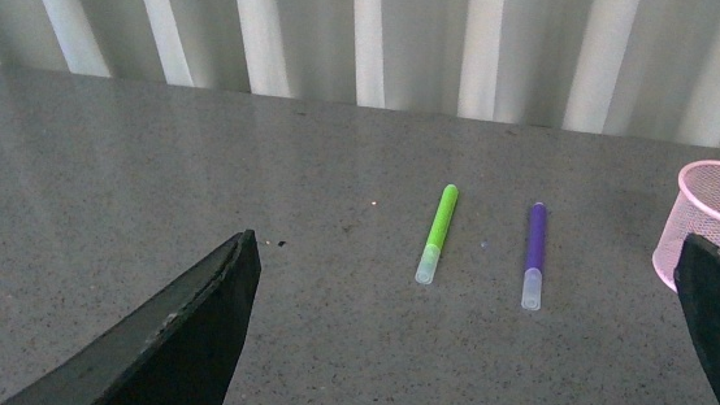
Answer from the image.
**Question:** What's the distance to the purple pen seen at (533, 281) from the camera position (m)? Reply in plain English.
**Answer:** Depth: 0.456 m.

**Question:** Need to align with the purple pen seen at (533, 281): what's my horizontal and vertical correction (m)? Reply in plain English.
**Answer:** Approximately 0.097 m right and 0.263 m down.

